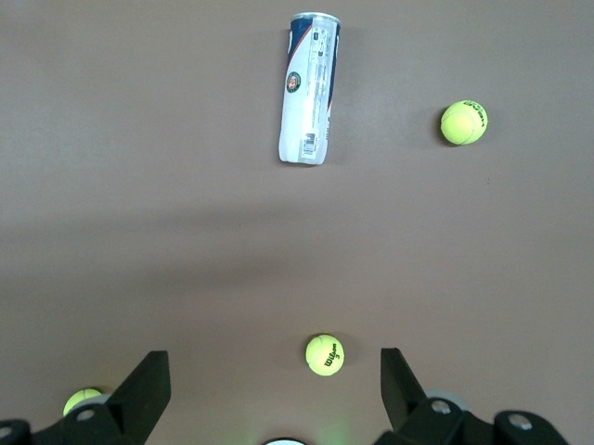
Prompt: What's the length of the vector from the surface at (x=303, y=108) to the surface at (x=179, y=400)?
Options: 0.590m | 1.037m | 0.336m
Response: 0.590m

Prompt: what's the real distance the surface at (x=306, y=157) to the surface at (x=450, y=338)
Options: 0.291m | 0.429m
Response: 0.429m

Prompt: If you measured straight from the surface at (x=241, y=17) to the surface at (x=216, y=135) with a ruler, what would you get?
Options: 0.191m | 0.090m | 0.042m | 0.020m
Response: 0.191m

